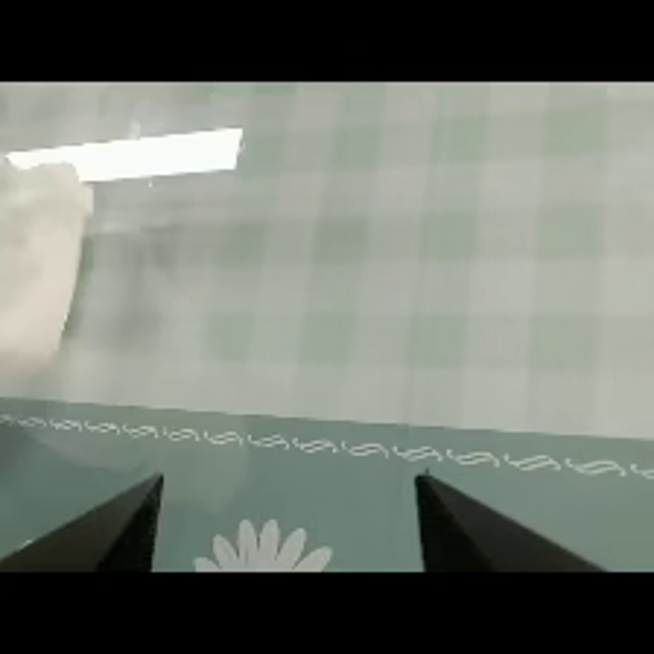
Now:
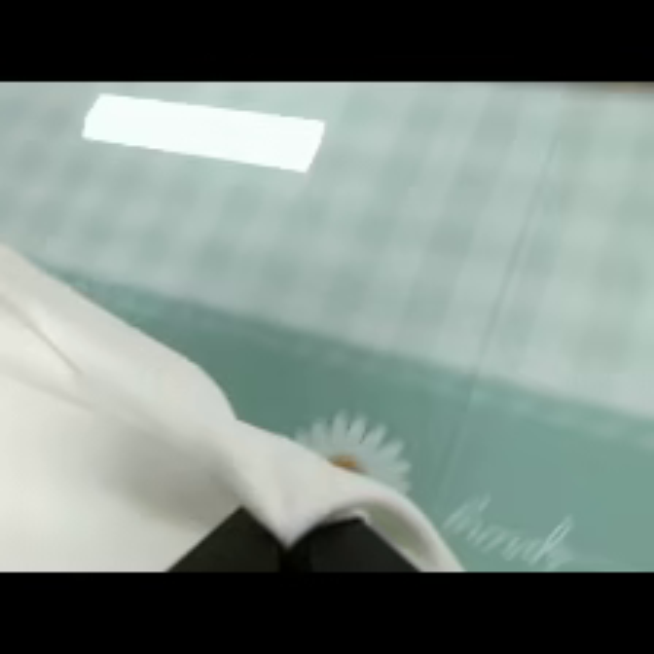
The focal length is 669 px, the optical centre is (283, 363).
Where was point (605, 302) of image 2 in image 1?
[573, 286]
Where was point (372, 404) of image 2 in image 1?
[295, 494]
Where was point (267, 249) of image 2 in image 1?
[130, 312]
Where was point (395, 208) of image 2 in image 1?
[277, 223]
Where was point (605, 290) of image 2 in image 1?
[569, 270]
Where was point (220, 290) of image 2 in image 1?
[82, 378]
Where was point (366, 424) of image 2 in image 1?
[293, 525]
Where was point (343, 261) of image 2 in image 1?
[224, 306]
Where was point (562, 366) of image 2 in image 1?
[534, 389]
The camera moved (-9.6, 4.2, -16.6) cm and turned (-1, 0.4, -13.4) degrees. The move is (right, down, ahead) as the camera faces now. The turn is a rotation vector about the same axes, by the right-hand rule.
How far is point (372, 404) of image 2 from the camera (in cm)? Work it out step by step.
Same point in image 1: (295, 494)
Lens distortion: small
Without the rotation = (295, 494) rotated by (1, -0.4, 13.4) degrees = (261, 481)
Parallax in x = 261 - 372 = -111 px
Pixels from centre = 261 - 283 = -22 px
Depth = (focal length * move right - pixels from centre * move ahead) / parallax = (669 * (-9.6) - (-22) * (-16.6)) / (-111) = (-6422.4 - 365.2) / (-111) = -6787.6 / (-111) = 61.1 cm
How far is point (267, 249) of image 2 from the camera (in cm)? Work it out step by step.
Same point in image 1: (130, 312)
Lens distortion: small
Without the rotation = (130, 312) rotated by (1, -0.4, 13.4) degrees = (142, 265)
Parallax in x = 142 - 267 = -125 px
Pixels from centre = 142 - 283 = -141 px
Depth = (focal length * move right - pixels from centre * move ahead) / parallax = (669 * (-9.6) - (-141) * (-16.6)) / (-125) = (-6422.4 - 2340.6) / (-125) = -8763 / (-125) = 70.1 cm
